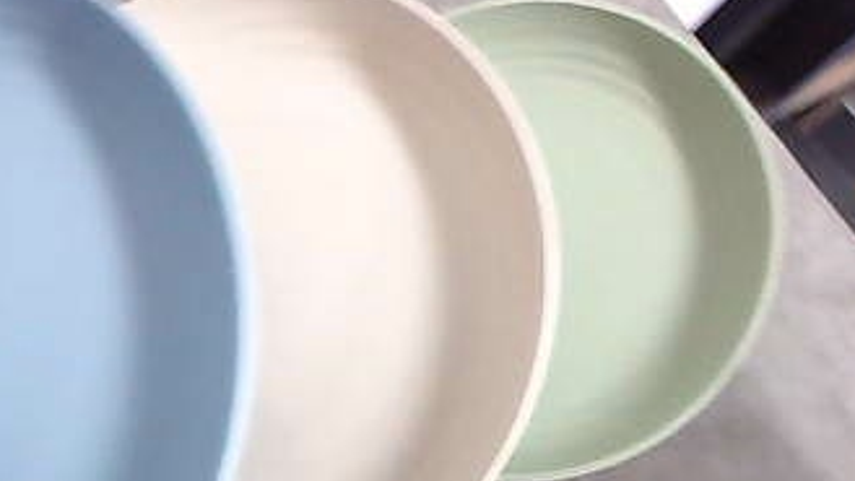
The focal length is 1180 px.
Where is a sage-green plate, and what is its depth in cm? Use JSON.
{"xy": [653, 144], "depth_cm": 49.1}
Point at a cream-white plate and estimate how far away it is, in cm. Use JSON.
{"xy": [380, 159], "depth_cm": 37.1}
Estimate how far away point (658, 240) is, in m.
0.485
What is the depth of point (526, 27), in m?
0.498
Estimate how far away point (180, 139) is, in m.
0.272
